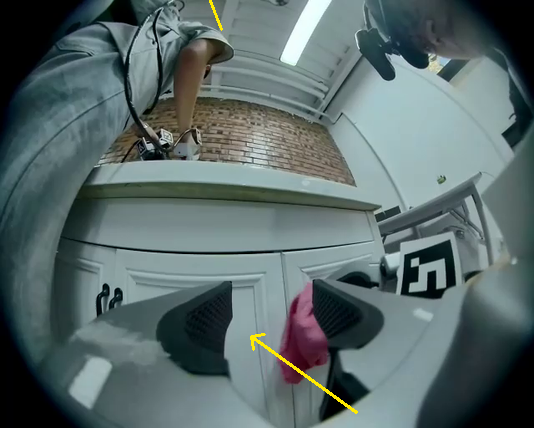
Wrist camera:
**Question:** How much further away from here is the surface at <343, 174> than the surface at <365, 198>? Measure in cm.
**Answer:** 94.4 centimeters.

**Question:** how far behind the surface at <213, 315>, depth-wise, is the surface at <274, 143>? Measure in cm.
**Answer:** 98.9 centimeters.

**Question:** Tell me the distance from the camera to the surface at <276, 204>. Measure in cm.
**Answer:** 24.6 centimeters.

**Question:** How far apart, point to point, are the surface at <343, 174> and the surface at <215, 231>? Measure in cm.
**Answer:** 146.3 centimeters.

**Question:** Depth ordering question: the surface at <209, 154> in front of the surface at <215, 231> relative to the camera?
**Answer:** No.

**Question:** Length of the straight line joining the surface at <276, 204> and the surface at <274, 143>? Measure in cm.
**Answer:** 104.2 centimeters.

